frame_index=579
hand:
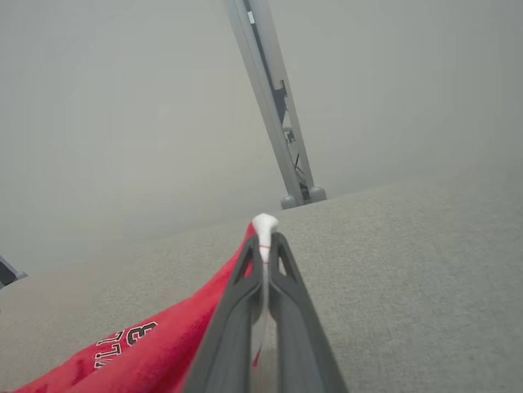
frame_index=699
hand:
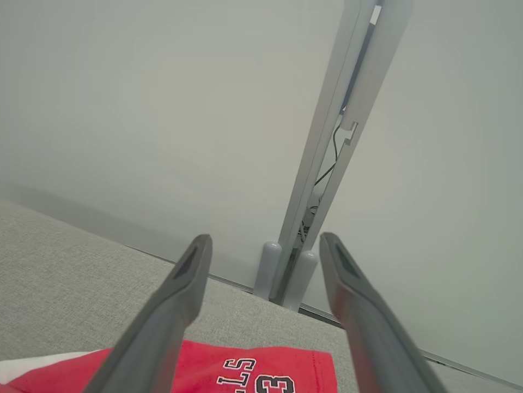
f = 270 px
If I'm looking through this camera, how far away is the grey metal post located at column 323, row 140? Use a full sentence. By my estimate, the grey metal post located at column 323, row 140 is 39.8 cm from the camera.
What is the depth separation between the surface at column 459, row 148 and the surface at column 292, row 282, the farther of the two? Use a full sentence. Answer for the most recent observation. The extra depth of the surface at column 292, row 282 over the surface at column 459, row 148 is 21.2 cm.
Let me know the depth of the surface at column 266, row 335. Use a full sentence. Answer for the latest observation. The camera is separated from the surface at column 266, row 335 by 26.5 cm.
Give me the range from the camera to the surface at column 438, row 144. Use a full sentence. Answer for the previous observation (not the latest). The camera is separated from the surface at column 438, row 144 by 57.3 cm.
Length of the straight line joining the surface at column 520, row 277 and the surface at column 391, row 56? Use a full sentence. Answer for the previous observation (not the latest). Between the surface at column 520, row 277 and the surface at column 391, row 56, the distance is 44.8 cm.
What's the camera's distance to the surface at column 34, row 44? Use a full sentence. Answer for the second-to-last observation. From the lens, the surface at column 34, row 44 is about 52.0 cm away.
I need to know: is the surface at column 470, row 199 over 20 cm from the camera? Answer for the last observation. yes
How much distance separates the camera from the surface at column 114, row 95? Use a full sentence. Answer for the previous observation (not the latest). The surface at column 114, row 95 has a depth from the camera of 56.6 cm.
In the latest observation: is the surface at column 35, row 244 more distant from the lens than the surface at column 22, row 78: no
